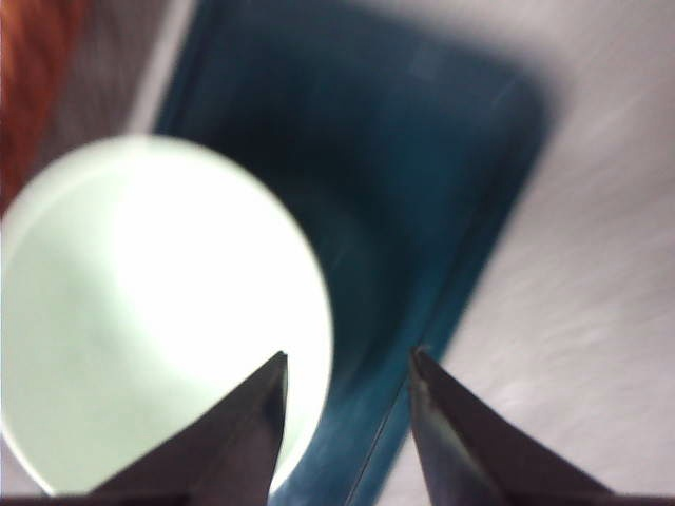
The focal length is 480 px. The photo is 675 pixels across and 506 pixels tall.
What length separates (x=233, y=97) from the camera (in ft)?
0.676

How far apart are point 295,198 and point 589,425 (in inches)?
5.93

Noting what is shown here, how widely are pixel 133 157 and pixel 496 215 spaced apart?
0.435ft

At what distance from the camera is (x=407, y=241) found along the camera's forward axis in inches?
7.73

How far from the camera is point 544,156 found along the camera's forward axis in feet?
0.609

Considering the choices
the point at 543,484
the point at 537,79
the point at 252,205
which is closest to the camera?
the point at 543,484

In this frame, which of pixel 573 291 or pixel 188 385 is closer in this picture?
pixel 573 291

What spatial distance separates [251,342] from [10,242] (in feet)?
0.312

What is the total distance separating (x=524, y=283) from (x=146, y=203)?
0.148 meters

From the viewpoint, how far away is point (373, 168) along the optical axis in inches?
7.76

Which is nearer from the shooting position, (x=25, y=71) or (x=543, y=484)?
(x=543, y=484)

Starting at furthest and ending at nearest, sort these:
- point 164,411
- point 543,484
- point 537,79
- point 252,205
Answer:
point 164,411, point 537,79, point 252,205, point 543,484

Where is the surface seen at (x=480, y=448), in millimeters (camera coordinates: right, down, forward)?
(22, 32, 78)

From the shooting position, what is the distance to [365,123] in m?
0.196

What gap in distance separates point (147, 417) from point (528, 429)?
0.523 feet

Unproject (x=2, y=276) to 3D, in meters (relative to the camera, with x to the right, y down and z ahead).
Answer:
(-0.117, 0.008, 0.162)

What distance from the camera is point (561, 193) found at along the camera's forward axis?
18.7 cm

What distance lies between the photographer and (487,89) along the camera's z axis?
0.185 metres

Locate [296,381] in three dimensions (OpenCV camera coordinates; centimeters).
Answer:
(-1.9, 5.0, 18.5)

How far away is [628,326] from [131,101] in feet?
0.756

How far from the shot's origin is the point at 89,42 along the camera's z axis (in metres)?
0.219

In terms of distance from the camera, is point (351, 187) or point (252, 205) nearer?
point (252, 205)

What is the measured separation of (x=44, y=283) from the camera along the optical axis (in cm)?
17.5
